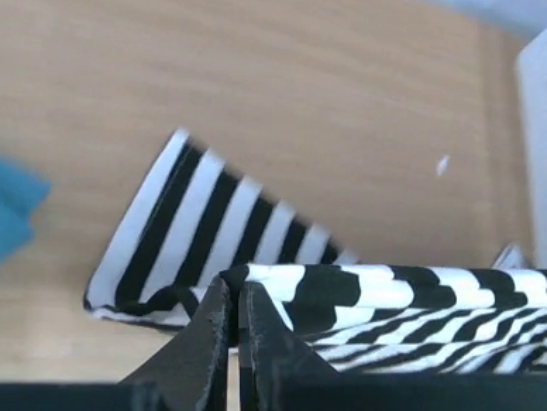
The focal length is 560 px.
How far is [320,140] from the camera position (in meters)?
0.52

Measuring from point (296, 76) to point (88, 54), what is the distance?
19.1 cm

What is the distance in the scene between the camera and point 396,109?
57.7 centimetres

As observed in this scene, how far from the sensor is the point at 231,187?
1.498 ft

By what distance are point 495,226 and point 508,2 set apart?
0.28 metres

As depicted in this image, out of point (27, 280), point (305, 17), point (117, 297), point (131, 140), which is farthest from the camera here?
point (305, 17)

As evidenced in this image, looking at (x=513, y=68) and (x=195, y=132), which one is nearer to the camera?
(x=195, y=132)

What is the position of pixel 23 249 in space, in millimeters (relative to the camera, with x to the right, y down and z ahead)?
(-169, 29, 364)

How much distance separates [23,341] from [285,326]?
0.994 ft

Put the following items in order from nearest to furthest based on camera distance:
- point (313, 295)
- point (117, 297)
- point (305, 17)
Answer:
point (313, 295), point (117, 297), point (305, 17)

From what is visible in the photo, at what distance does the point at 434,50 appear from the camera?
0.63 meters

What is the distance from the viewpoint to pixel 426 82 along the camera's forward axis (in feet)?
2.00

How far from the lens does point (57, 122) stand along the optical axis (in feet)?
1.29

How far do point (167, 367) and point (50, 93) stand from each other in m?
0.36

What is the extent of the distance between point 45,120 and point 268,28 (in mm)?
223

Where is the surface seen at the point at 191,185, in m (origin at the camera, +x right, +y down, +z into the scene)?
(-0.066, -0.015, 0.438)

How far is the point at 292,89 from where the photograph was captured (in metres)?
0.51

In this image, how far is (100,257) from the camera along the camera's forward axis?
15.37 inches

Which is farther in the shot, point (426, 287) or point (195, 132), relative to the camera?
point (195, 132)

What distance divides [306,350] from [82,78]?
369 mm

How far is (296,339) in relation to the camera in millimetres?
101

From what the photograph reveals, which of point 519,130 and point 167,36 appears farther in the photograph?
point 519,130

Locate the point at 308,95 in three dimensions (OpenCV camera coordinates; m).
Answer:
(0.032, -0.102, 0.519)
